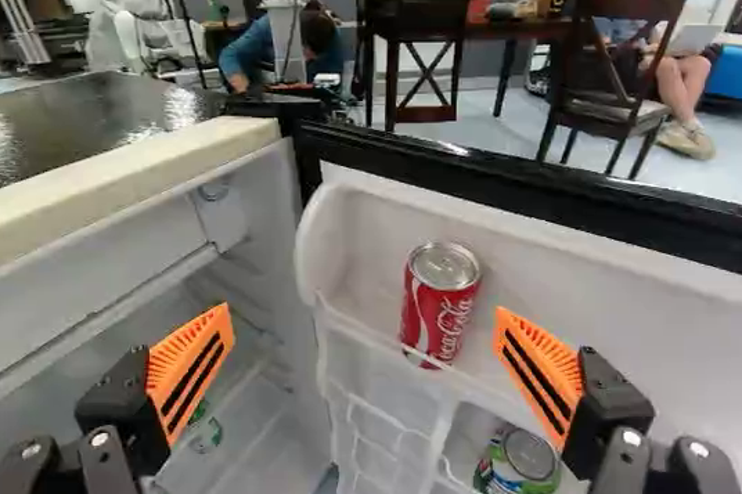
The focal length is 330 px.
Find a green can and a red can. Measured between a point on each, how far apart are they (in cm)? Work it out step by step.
Green can: pixel (517, 471), depth ≈ 30.3 cm
Red can: pixel (440, 302), depth ≈ 23.7 cm
Gap across the image ≈ 18.9 cm
Depth gap = 30.3 - 23.7 = 6.6 cm
Total distance = √(gap across the image² + depth gap²) = √(18.9² + 6.6²) = 20.0 cm
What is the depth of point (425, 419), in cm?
34.6
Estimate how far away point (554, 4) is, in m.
2.02
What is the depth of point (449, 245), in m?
0.27
